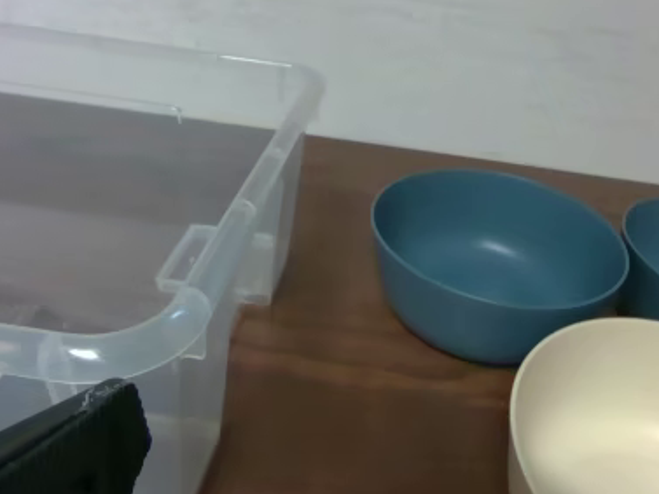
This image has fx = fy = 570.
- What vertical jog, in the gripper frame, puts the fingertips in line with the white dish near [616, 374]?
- 12.4cm down
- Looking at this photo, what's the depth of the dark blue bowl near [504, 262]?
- Approx. 44.4cm
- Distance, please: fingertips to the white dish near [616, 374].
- Approx. 23.6cm
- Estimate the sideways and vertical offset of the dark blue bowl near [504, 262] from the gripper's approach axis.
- 7.3cm right / 13.9cm down
